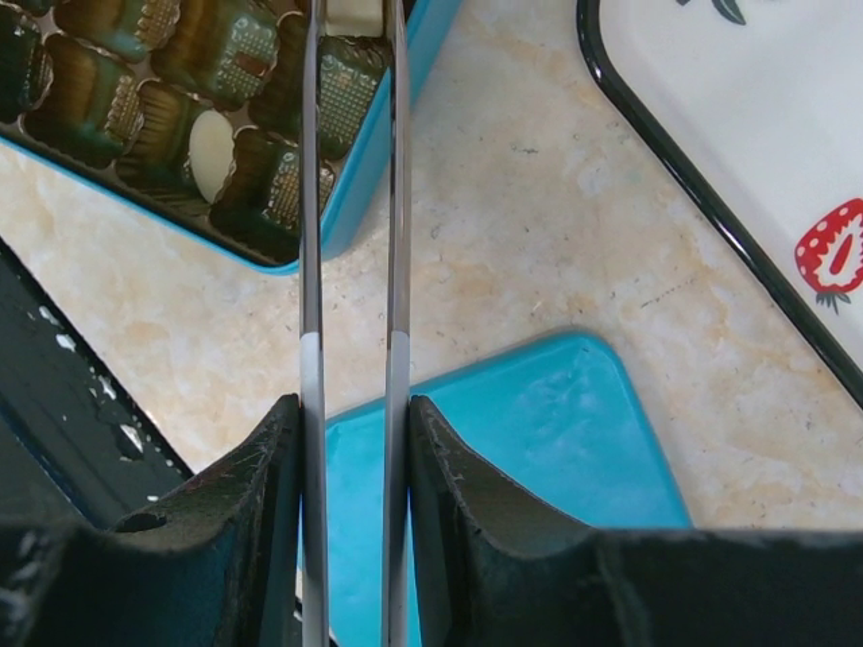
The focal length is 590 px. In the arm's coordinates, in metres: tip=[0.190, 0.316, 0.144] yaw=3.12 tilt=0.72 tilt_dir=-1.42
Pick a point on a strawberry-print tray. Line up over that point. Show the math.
Strawberry-print tray: at (777, 95)
Where the gripper would land: (404, 328)
Offset right in the picture: about 0.148 m
Offset up in the picture: about 0.101 m
Picture right, in the arm's axes = (cos(yaw), sin(yaw)) = (cos(3.12), sin(3.12)) = (-1.000, 0.022)
Picture up, in the arm's axes = (-sin(yaw), cos(yaw)) = (-0.022, -1.000)
Move = offset right * picture right + offset up * picture up = 0.148 * (-1.000, 0.022) + 0.101 * (-0.022, -1.000) = (-0.150, -0.098) m
Target = tip + move = (0.190, 0.316) + (-0.150, -0.098) = (0.040, 0.218) m
Length of the move = sqrt((-0.150)^2 + (-0.098)^2) = 0.179 m
Already lined up (within 0.02 m)? 0.179 >= 0.02, so no
